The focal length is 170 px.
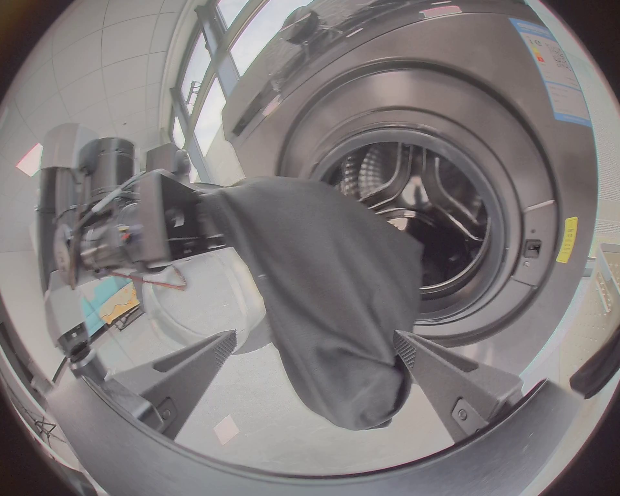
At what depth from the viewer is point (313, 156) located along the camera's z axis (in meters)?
0.238

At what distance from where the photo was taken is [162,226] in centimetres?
6.8

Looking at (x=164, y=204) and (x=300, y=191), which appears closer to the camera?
(x=164, y=204)

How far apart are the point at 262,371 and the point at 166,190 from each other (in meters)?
0.766

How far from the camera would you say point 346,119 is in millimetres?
177

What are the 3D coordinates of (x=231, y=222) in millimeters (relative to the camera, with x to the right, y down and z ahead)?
(-49, -16, 98)

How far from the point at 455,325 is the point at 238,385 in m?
0.781

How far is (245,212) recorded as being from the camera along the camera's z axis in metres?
0.099

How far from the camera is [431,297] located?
26.9cm

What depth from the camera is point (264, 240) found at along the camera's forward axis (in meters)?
0.101

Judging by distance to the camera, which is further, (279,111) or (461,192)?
(461,192)

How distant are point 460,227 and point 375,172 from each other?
0.297 metres

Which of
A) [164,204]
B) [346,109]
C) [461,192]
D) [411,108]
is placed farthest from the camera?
[461,192]

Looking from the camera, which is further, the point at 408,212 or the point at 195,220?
the point at 408,212

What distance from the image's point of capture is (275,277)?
0.100 meters

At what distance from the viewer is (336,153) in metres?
0.209

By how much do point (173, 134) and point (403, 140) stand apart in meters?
4.129

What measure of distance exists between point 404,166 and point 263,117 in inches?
14.43

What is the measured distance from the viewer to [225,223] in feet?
0.325

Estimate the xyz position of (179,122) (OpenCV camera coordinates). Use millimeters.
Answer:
(-2005, -1910, 1765)

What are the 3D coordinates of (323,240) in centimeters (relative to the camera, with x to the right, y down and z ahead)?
(0.9, -0.5, 11.0)

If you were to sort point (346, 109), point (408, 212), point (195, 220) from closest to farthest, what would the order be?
point (195, 220) → point (346, 109) → point (408, 212)

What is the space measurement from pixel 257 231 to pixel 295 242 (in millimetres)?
25
